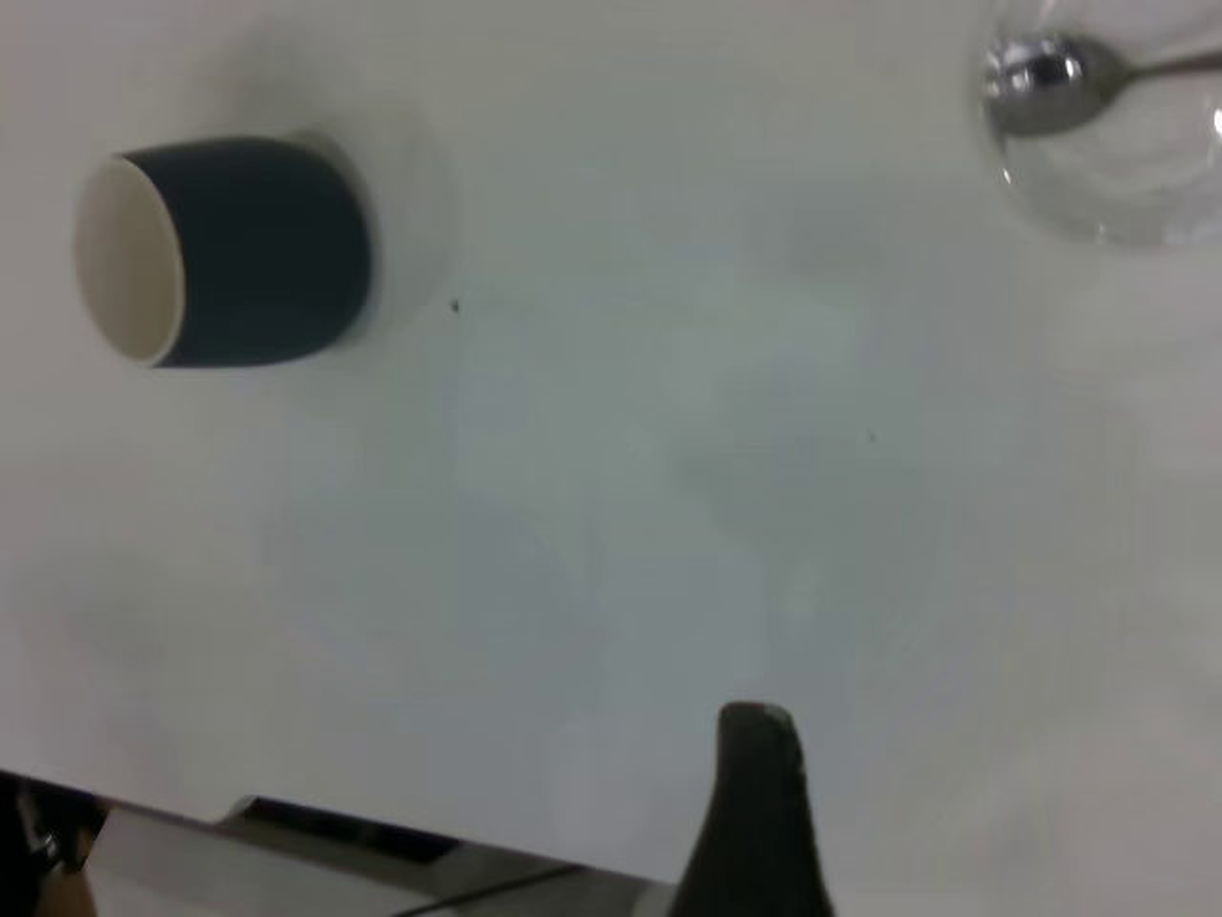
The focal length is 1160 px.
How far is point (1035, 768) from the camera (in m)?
0.35
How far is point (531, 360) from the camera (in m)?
0.44
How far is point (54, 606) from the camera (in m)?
0.75
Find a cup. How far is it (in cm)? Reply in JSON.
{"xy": [222, 249], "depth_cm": 42.5}
